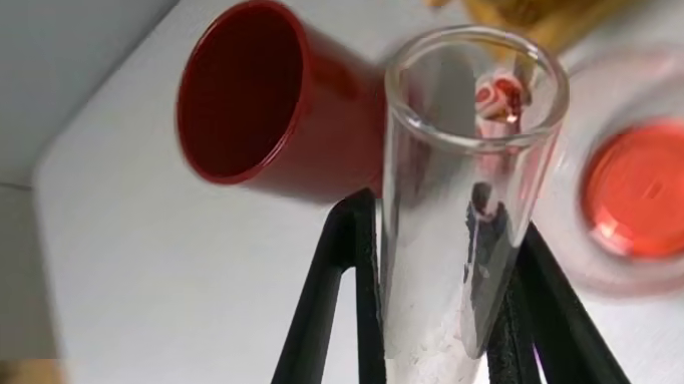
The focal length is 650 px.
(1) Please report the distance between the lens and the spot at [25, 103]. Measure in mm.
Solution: Approx. 525 millimeters
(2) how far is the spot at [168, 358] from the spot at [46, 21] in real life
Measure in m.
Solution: Approx. 0.251 meters
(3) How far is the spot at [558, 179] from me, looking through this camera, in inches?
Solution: Approx. 10.9 inches
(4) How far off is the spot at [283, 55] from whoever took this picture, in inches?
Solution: Approx. 12.5 inches
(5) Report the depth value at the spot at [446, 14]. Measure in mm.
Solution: Approx. 332 millimeters
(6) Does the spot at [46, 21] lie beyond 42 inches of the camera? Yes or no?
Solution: No
